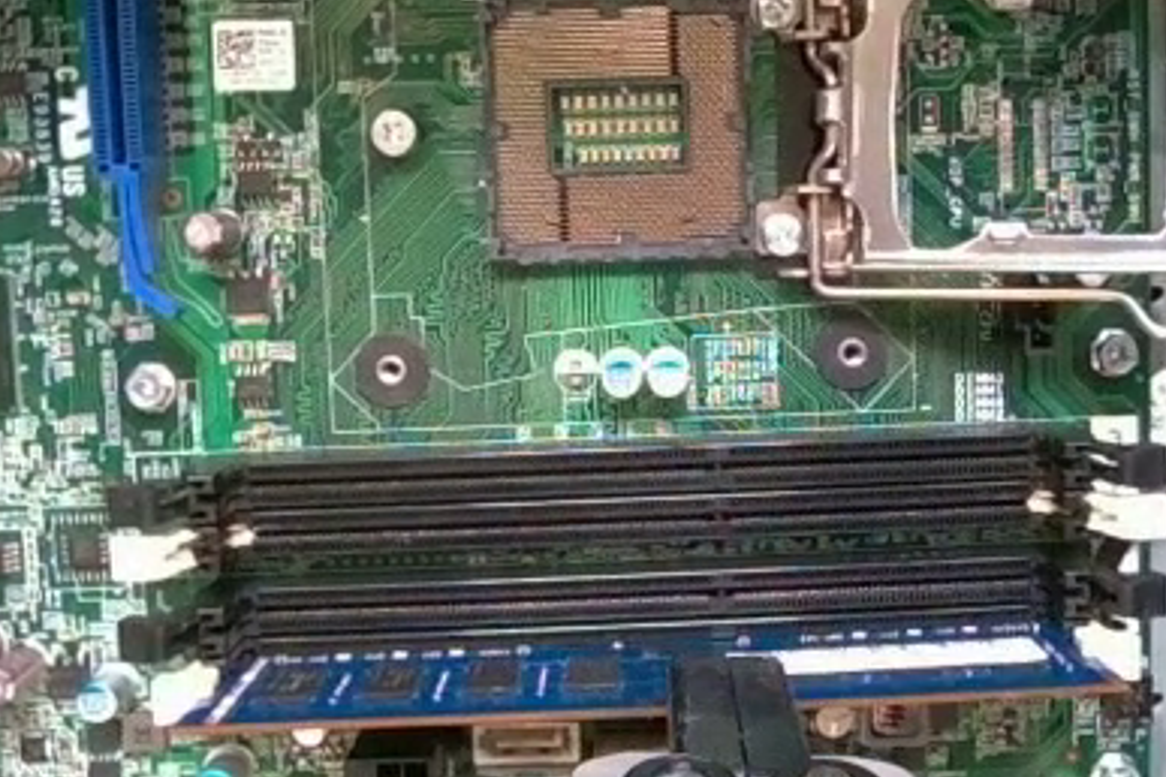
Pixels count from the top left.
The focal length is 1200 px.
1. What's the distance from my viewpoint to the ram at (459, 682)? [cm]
18.2 centimeters
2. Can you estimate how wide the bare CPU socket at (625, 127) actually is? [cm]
4.0 centimeters
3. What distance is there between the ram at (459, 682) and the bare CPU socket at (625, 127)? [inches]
3.6 inches
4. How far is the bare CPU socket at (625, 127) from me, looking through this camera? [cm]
19.1 centimeters
